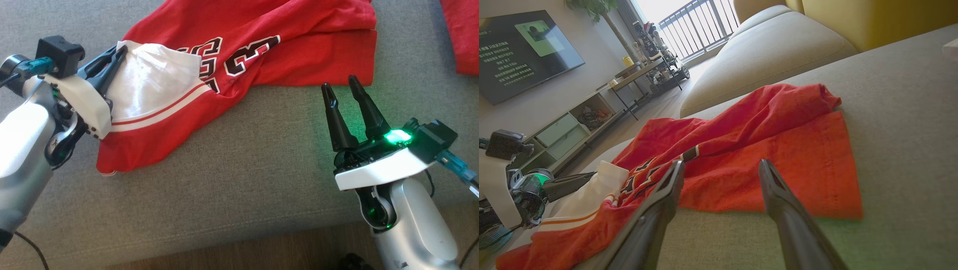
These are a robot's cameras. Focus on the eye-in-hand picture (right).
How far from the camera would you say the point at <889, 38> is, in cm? approximately 38.0 cm
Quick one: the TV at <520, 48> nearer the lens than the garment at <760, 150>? no
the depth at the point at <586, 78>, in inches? approximately 98.7 in
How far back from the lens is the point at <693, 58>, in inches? approximately 142.6 in
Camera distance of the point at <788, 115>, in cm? approximately 14.6 cm
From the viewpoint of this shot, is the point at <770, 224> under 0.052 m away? no
